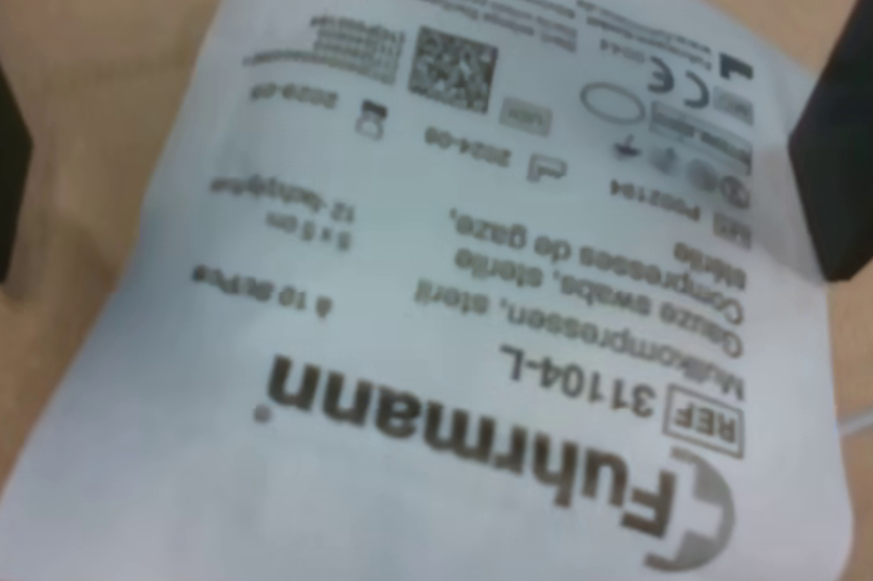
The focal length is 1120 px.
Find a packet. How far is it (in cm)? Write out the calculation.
Location: (465, 318)
Edge pixels: (144, 204), (829, 372)
Size in the image = √((829 − 144)² + (372 − 204)²) = 705 px
Physical size ≈ 6.7 cm
Distance = focal length × physical size ÷ size in the image = 1120 × 6.7 ÷ 705 = 10.6 cm
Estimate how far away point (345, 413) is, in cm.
9.2
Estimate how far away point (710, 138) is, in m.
0.12
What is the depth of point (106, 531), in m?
0.09
